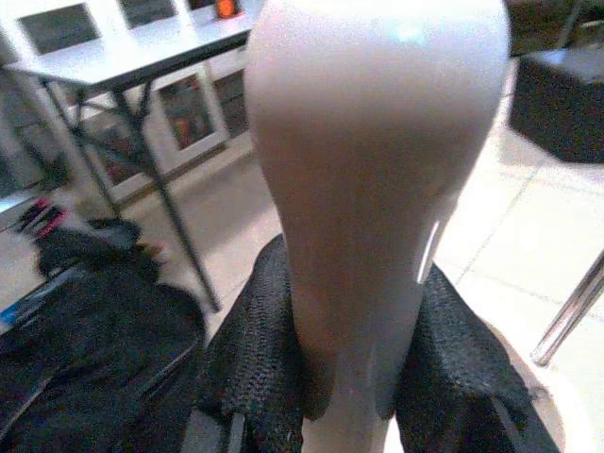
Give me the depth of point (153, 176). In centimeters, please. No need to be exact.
85 centimeters

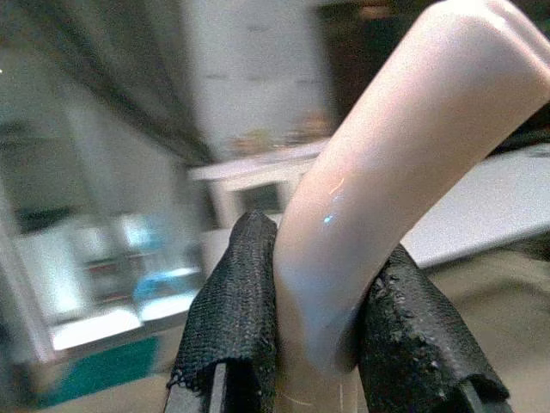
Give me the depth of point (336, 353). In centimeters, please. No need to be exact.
7 centimeters

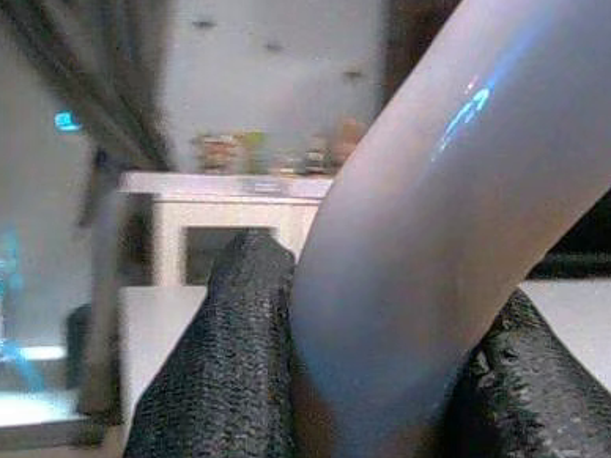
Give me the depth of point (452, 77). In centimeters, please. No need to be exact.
6 centimeters

